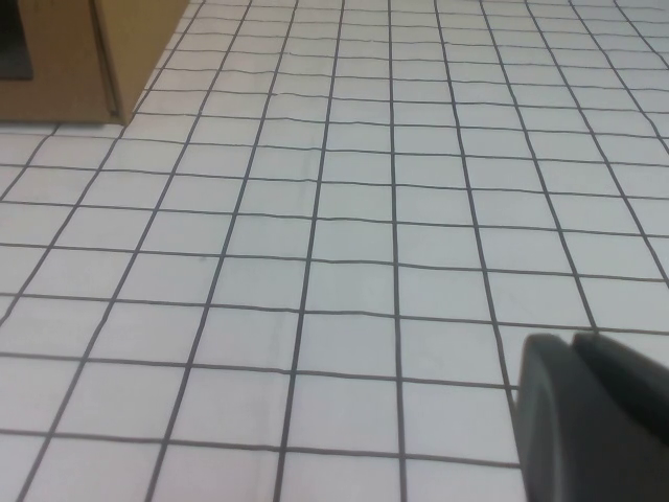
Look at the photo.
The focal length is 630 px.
Need depth of the spot at [658, 295] from the camera. A rough figure will do. ~322 millimetres.
Need depth of the spot at [53, 234] from the camera. A rough figure will do. ~359 millimetres.
Need depth of the spot at [637, 176] from the camera. A rough figure will do. ~406 millimetres.
Need depth of the spot at [40, 310] from the camera. A rough figure will do. ~313 millimetres.
Need depth of the spot at [383, 455] from the camera. A rough figure will do. ~251 millimetres.
Need depth of the spot at [644, 35] from the camera. A rough figure will do. ~583 millimetres.
What depth does the camera see the spot at [482, 461] at? A rough figure will do. ~250 millimetres.
